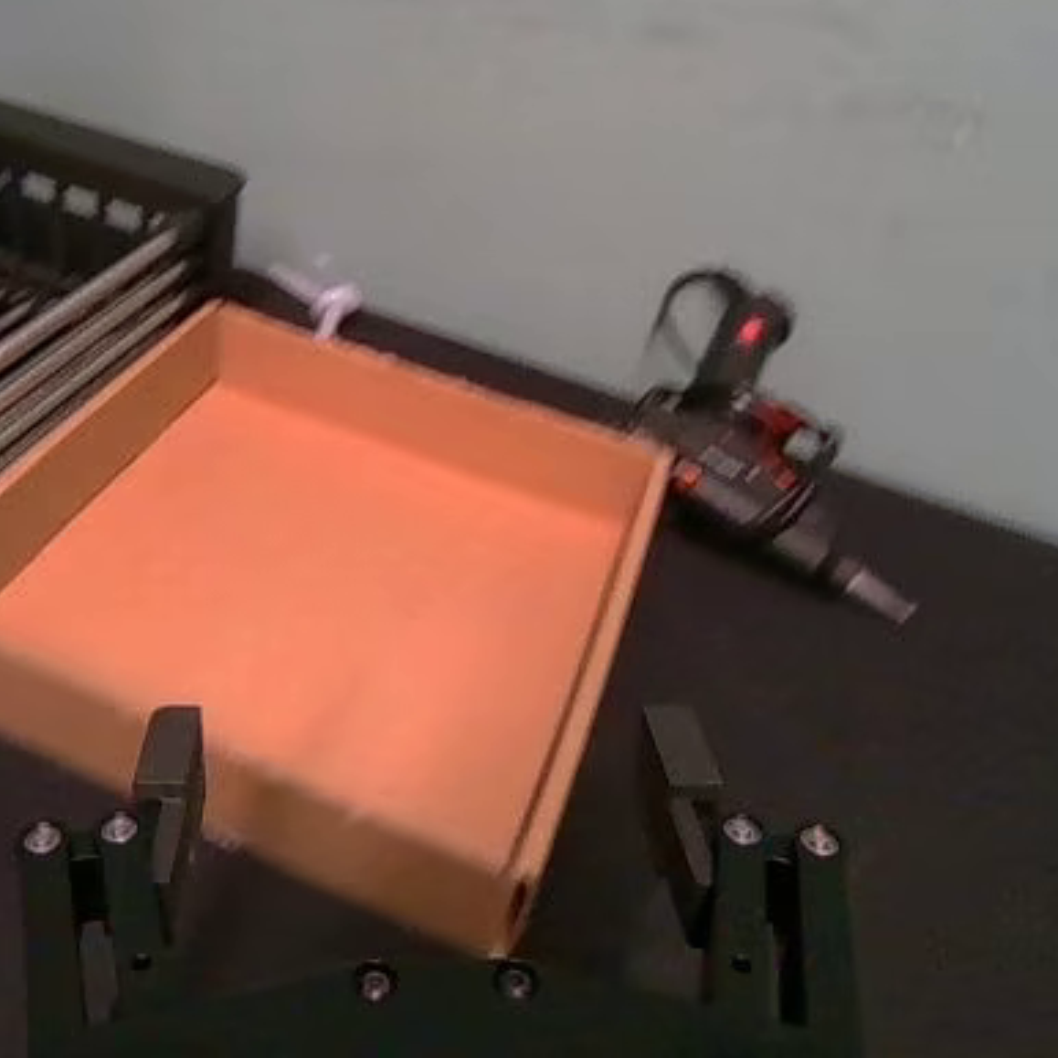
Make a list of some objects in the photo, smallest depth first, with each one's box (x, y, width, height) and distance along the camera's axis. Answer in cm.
1. black power drill: [633, 269, 282, 356]; 41.7 cm
2. white plastic object: [269, 258, 96, 82]; 51.5 cm

